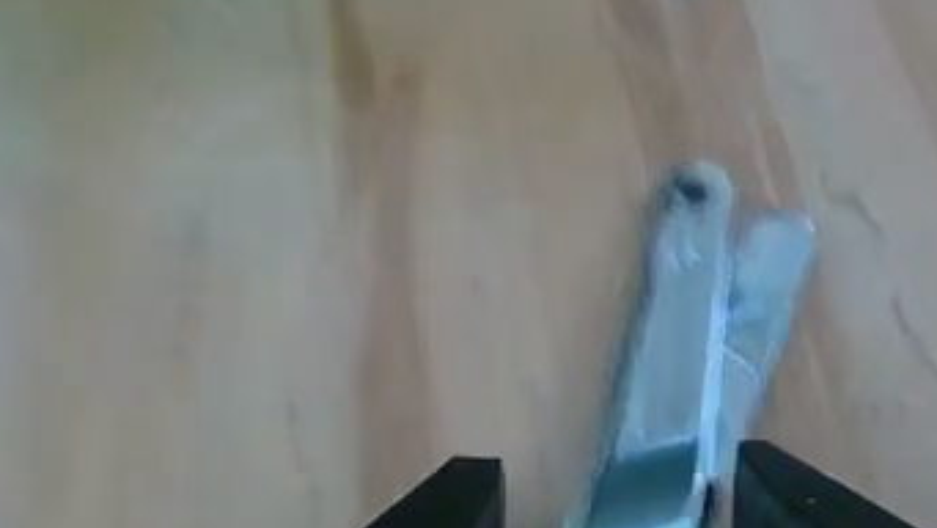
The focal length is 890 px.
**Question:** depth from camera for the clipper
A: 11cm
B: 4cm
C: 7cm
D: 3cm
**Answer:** A: 11cm

